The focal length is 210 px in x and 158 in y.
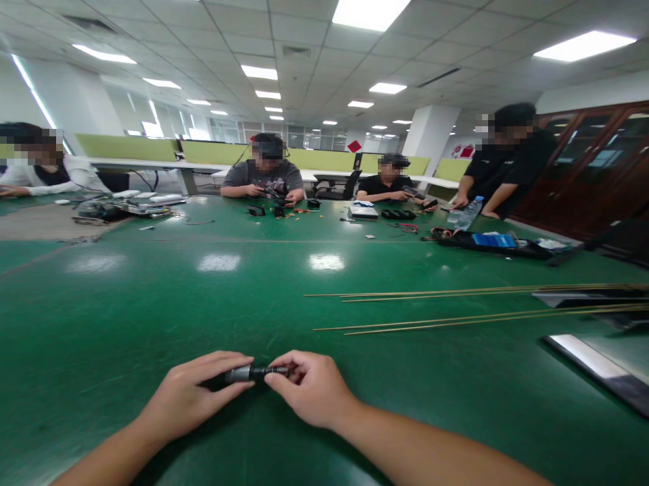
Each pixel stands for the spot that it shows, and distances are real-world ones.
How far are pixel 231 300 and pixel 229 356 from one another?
0.21m

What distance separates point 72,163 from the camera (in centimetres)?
138.3

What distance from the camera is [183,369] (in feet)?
0.86

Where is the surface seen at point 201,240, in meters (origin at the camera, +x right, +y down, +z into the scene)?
(-0.476, -0.015, 0.796)

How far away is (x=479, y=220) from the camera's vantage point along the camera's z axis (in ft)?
4.76

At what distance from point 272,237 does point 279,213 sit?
338mm

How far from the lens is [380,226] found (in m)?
1.08

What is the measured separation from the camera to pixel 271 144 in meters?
1.49

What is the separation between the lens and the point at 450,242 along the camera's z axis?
3.004ft

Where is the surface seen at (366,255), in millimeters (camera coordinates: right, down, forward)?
(148, 60, 753)

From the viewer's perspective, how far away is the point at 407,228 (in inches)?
42.50

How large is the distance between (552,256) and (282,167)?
159.8cm

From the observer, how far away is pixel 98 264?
60.1 cm

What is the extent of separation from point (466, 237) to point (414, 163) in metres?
3.62

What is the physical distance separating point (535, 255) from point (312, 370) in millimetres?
1073

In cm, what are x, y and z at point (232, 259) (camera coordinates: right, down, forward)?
(-29.7, 7.2, 66.7)

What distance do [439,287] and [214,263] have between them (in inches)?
26.50

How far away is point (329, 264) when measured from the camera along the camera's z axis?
0.68m
